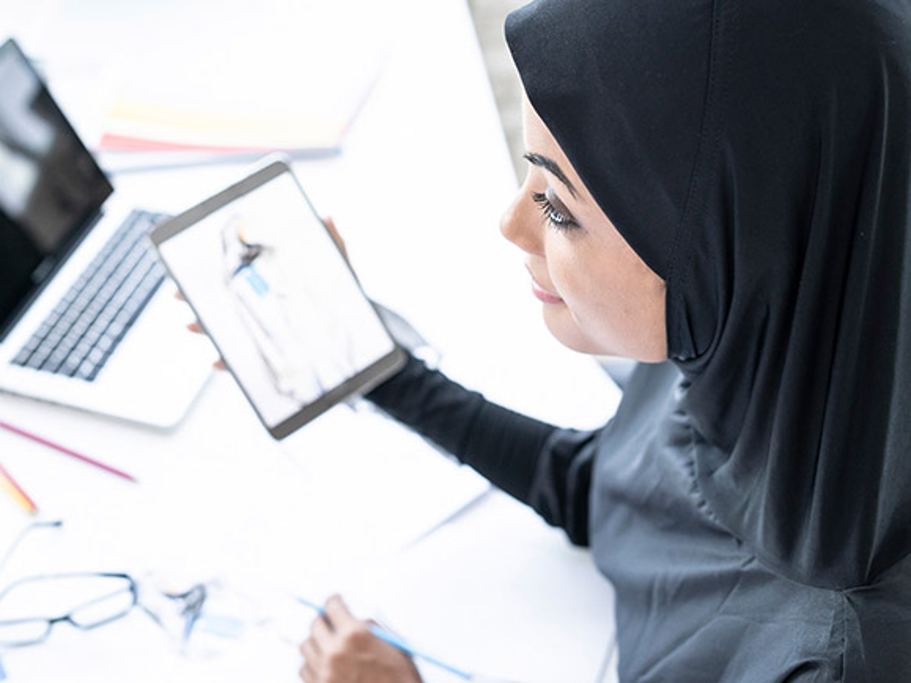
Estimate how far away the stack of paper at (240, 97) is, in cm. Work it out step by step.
Opposite edges: (109, 102), (368, 97)
True size ≈ 31.8 cm
Size in the image = √((368 − 109)² + (102 − 97)²) = 259 px
Focal length ≈ 1130 px
Distance from the camera = focal length × true size / size in the image = 1130 × 31.8 / 259 = 138.7 cm
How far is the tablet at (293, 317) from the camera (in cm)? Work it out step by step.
Opposite edges: (214, 195), (341, 403)
True size ≈ 22.3 cm
Size in the image = √((341 − 214)² + (403 − 195)²) = 244 px
Distance from the camera = focal length × true size / size in the image = 1130 × 22.3 / 244 = 103.3 cm
